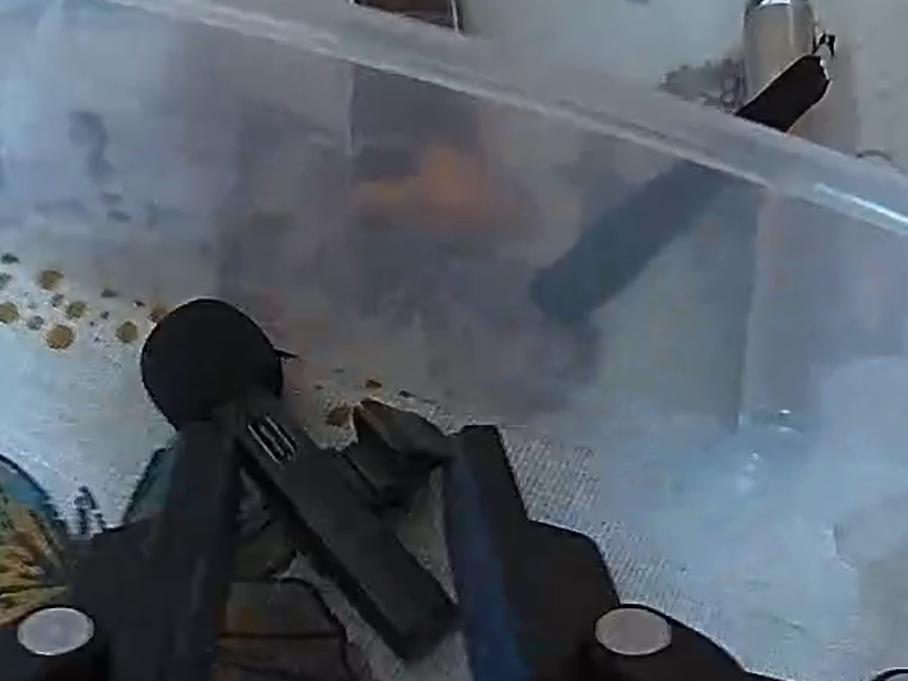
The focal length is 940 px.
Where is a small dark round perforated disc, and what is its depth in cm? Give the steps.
Position in the image: (202, 357)
Edge pixels: (143, 379), (266, 336)
Apparent size = √((266 − 143)² + (379 − 336)²) = 130 px
Real size ≈ 2.0 cm
Distance = focal length × real size ÷ apparent size = 940 × 2.0 ÷ 130 = 14.5 cm
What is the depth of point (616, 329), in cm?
10.8
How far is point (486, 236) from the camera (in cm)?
10.2
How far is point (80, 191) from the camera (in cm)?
12.9
